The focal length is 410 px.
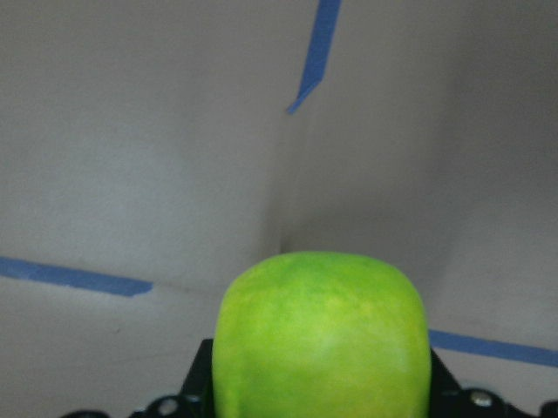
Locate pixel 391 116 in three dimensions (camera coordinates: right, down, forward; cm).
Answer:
(5.2, -4.4, 19.3)

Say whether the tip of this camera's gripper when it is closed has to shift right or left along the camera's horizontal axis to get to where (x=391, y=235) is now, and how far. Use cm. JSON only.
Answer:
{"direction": "right", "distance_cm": 4.4}

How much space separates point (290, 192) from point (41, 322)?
144 millimetres

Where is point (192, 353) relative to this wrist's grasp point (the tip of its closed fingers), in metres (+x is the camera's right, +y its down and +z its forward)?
(-0.058, 0.018, 0.054)

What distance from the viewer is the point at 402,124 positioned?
194 mm

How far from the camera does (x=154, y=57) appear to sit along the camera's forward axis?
0.18 metres

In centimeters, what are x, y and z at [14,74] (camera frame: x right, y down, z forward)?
(-12.1, -6.1, 18.2)

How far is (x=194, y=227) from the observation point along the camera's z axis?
0.20 m

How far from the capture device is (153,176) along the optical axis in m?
0.19

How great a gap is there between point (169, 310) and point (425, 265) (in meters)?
0.13

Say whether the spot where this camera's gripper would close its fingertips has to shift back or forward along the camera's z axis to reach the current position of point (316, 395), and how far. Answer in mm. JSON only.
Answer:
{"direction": "back", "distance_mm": 48}

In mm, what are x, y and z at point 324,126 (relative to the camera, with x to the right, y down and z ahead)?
(21, -39, 193)

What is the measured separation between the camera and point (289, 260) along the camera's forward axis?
14.1cm

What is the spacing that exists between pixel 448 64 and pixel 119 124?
0.511 ft

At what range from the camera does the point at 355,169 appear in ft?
0.65

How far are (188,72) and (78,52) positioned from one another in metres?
0.05

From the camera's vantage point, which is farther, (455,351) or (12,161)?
(455,351)

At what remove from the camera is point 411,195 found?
0.660ft

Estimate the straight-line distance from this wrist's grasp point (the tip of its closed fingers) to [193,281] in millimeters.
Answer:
75

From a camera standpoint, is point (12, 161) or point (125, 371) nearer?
point (12, 161)

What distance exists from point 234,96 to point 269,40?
0.03m

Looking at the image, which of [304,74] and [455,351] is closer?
[304,74]

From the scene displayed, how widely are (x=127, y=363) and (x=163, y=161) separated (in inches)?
4.29

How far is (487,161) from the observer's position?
0.20 m

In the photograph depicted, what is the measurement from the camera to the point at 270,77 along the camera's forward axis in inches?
7.36
